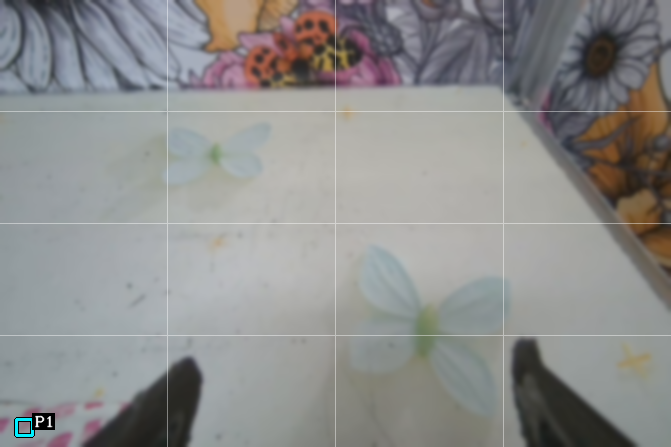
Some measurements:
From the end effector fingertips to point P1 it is 19.2 centimetres.
